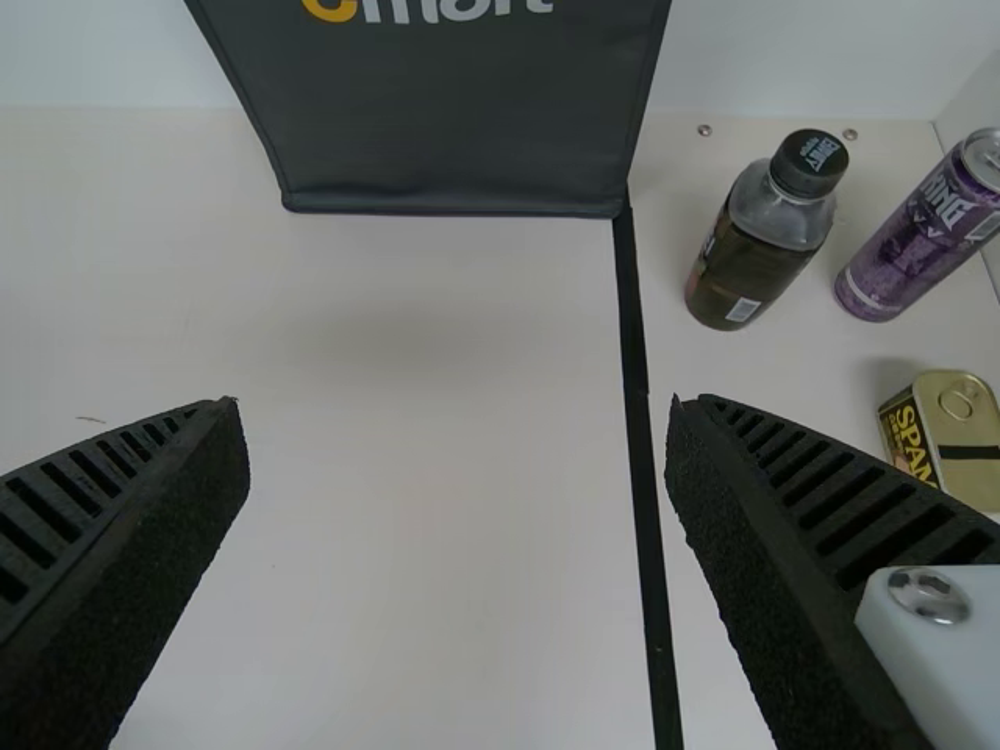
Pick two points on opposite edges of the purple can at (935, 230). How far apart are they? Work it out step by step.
Actual span ≈ 5.7 cm
Endpoints: (903, 201), (966, 258)
Span in the image = sqrt((966 - 903)^2 + (258 - 201)^2) = 85 px
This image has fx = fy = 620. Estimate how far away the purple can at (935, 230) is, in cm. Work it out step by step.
Depth = focal length * actual span / span in the image = 620 * 5.7 / 85 = 41.6 cm
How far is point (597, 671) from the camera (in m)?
0.391
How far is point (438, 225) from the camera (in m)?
0.537
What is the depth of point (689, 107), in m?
0.595
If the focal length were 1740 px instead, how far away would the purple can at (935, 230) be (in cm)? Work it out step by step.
Depth = focal length * actual span / span in the image = 1740 * 5.7 / 85 = 116.7 cm
